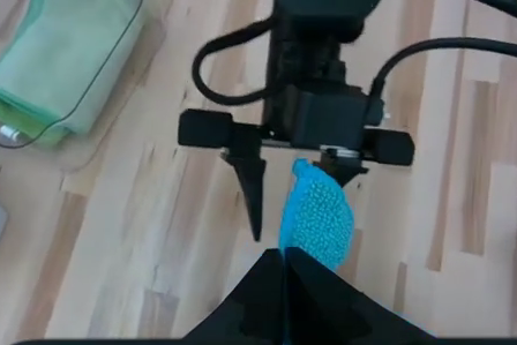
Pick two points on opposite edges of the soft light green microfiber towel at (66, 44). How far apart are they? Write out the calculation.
Real size ~ 13.1 cm
Endpoints: (21, 22), (119, 71)
Apparent size = sqrt((119 - 21)**2 + (71 - 22)**2) = 110 px
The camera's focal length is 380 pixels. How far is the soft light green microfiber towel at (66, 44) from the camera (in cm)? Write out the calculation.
Distance = focal length * real size / apparent size = 380 * 13.1 / 110 = 45.3 cm
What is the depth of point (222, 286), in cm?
40.4
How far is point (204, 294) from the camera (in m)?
0.402
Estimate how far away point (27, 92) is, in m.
0.416
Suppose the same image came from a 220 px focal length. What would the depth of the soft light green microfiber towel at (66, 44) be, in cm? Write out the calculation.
Distance = focal length * real size / apparent size = 220 * 13.1 / 110 = 26.2 cm
